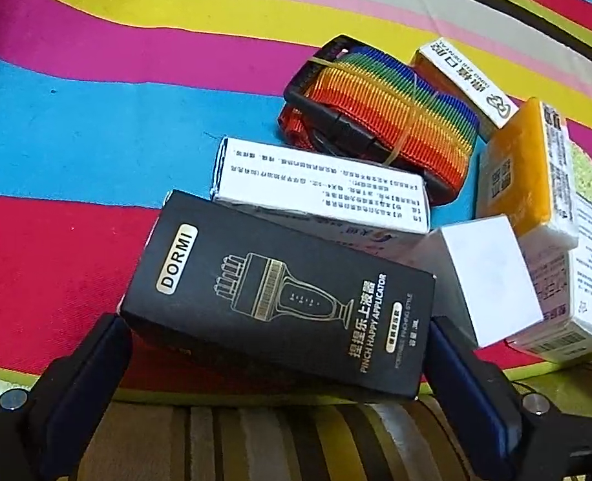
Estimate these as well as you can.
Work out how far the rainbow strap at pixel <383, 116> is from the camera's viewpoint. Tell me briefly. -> It's about 5.8 inches away.
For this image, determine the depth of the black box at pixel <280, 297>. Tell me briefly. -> Looks like 3.9 inches.
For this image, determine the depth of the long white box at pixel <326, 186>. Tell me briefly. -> Maybe 5.0 inches.
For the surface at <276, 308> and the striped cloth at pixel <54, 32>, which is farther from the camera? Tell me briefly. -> Probably the striped cloth at pixel <54, 32>.
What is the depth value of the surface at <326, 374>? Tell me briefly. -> Somewhere near 3.7 inches.
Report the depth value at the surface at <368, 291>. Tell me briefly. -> Approximately 4.1 inches.
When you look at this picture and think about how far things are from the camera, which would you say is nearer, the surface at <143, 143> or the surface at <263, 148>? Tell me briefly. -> The surface at <263, 148>, it seems.
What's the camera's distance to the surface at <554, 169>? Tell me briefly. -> It's about 5.3 inches away.
